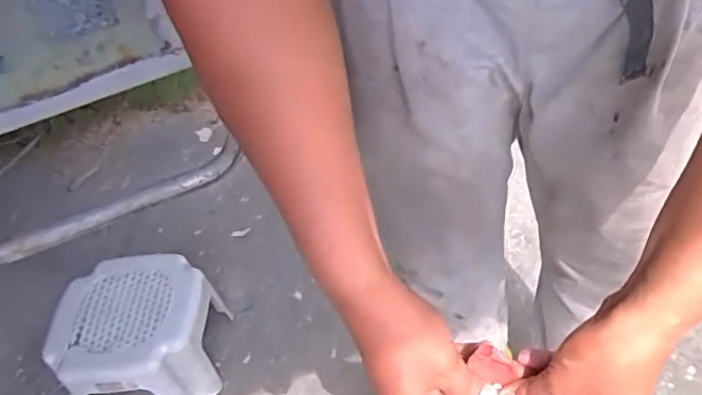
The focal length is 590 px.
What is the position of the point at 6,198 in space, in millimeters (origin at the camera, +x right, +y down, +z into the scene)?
(-922, 10, 1685)

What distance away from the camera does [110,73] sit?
70.3 cm

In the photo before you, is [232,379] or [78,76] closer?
[78,76]

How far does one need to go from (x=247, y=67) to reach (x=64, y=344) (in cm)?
89.6

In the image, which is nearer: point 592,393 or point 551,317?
point 592,393

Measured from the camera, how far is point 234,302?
1.283m

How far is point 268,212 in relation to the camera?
4.850 ft

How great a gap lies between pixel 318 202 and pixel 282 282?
945 mm

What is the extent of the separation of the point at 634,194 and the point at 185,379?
838 mm

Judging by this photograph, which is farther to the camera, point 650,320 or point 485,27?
point 485,27

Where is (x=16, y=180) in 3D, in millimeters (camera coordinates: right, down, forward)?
(-920, -40, 1733)

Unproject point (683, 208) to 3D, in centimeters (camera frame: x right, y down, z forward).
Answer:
(19.3, 0.6, 32.8)

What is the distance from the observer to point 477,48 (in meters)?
0.507

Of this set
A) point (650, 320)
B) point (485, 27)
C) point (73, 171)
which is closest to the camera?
point (650, 320)

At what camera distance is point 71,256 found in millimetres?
1540

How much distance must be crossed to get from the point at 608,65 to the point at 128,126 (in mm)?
1617

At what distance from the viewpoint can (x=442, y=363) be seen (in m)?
0.390

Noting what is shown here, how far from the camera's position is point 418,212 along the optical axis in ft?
2.133

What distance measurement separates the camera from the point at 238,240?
143.3 centimetres

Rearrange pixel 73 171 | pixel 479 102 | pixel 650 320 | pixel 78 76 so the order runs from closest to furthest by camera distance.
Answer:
pixel 650 320 → pixel 479 102 → pixel 78 76 → pixel 73 171

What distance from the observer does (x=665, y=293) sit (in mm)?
322

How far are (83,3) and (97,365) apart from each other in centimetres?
62.9

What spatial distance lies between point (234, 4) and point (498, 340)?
74.5 cm
